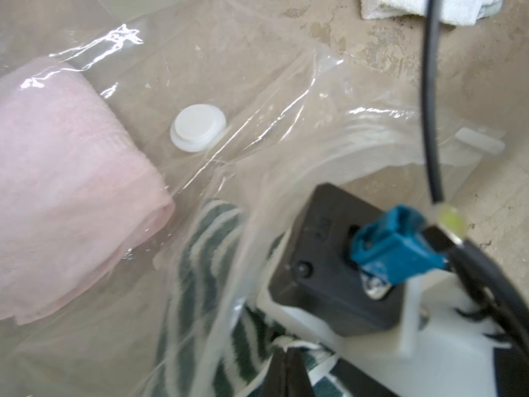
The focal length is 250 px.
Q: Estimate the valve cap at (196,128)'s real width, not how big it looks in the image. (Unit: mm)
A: 59
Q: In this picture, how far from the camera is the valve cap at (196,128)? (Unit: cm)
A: 26.8
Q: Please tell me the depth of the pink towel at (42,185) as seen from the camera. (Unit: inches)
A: 9.1
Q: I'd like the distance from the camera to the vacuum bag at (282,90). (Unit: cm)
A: 28.5
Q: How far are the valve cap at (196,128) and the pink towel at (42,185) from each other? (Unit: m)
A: 0.149
